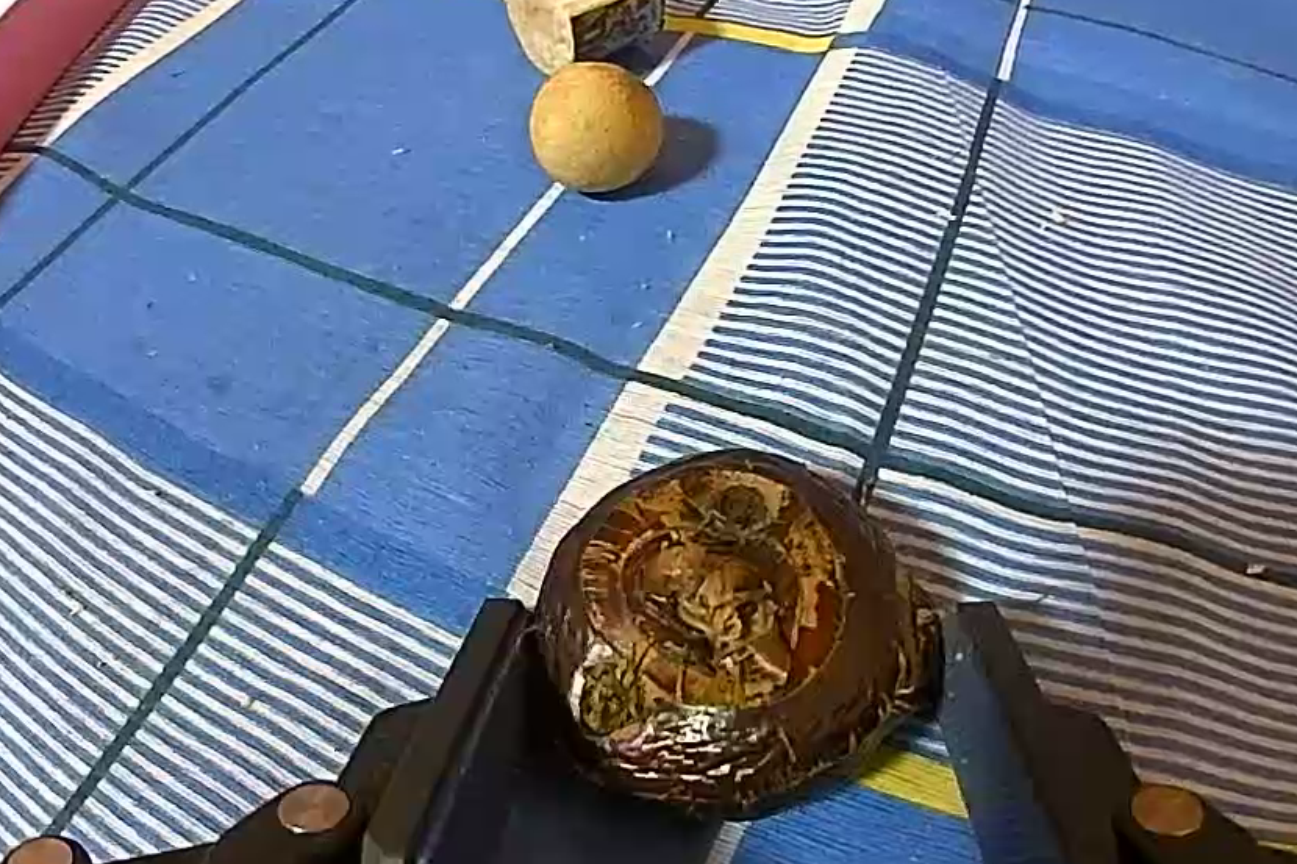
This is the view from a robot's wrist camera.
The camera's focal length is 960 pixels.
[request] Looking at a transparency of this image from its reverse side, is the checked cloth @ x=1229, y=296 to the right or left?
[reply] left
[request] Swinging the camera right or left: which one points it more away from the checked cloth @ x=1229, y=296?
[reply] left
